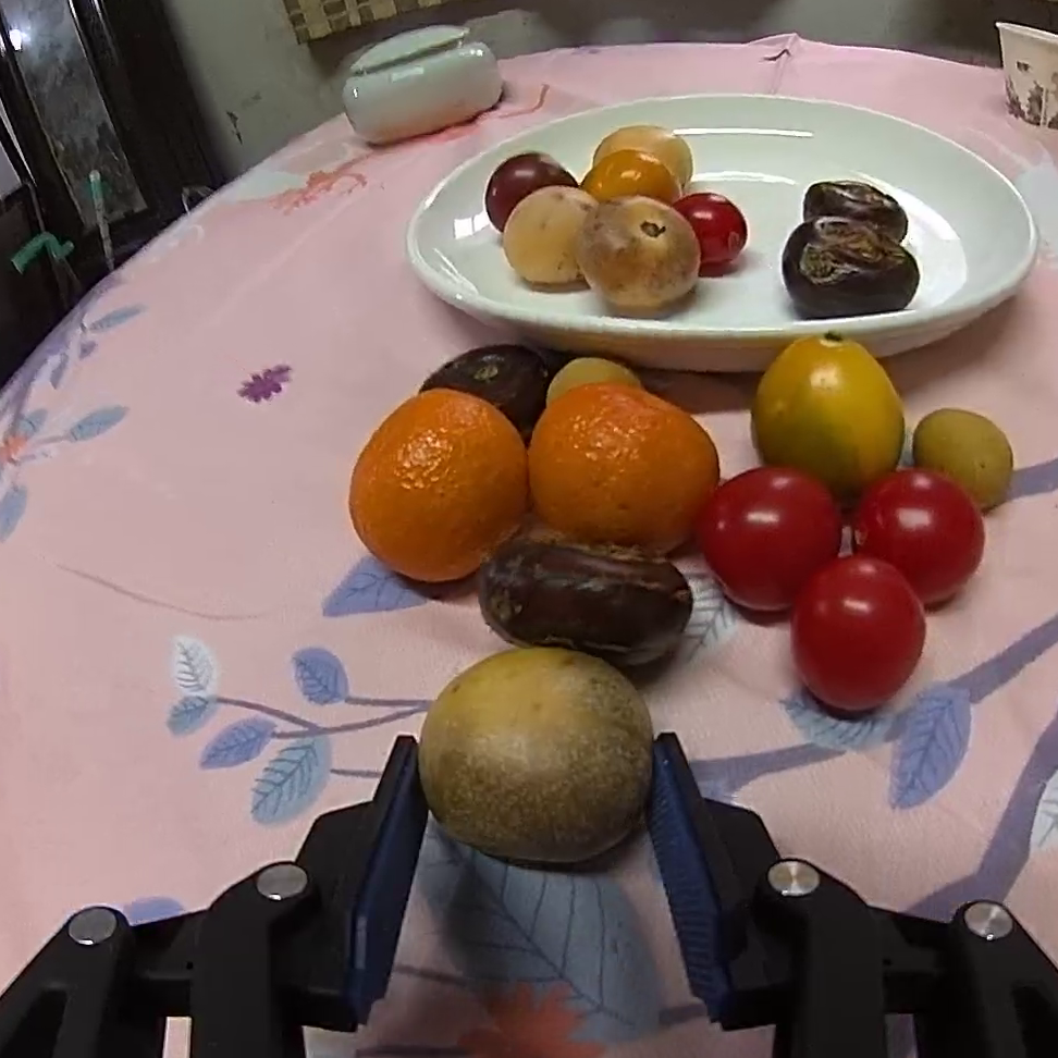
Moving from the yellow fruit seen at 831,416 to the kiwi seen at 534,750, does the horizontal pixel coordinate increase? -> no
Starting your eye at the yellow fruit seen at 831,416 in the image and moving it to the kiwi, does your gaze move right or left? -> left
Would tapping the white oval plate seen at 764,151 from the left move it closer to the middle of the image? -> no
